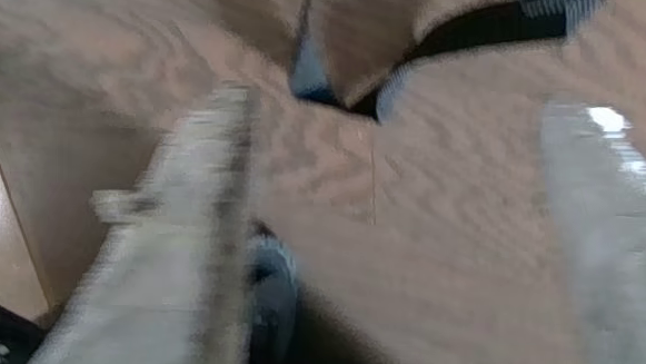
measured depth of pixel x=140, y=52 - 54.3 cm
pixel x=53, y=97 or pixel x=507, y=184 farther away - pixel x=53, y=97
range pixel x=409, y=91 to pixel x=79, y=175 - 38.1 cm
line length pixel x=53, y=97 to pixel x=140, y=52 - 13.9 cm
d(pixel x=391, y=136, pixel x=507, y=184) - 7.8 cm
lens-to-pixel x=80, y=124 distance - 63.4 cm
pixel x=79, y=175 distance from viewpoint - 68.3 cm
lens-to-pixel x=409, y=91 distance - 43.0 cm
